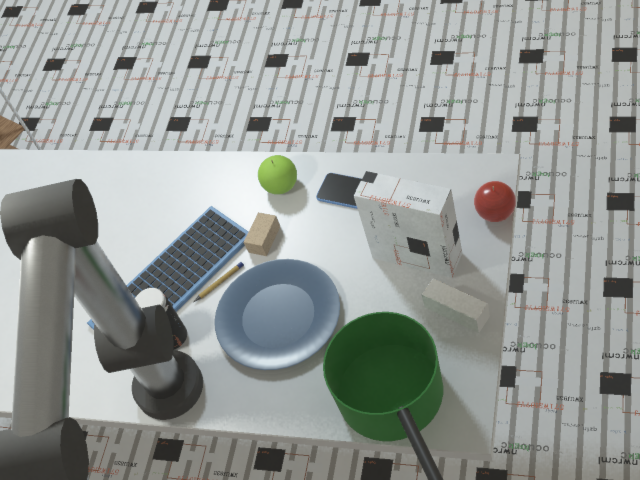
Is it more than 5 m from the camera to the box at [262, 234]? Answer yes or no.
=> No
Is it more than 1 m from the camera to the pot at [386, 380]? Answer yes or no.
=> Yes
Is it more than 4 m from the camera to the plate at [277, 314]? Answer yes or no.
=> No
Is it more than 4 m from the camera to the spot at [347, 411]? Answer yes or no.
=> No
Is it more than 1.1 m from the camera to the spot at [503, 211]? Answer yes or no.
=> Yes
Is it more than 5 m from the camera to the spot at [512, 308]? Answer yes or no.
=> No
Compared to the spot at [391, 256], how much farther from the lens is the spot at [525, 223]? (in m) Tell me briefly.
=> Something like 0.82 m.
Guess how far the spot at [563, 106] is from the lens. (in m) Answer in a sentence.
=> The spot at [563, 106] sits about 3.02 m away.
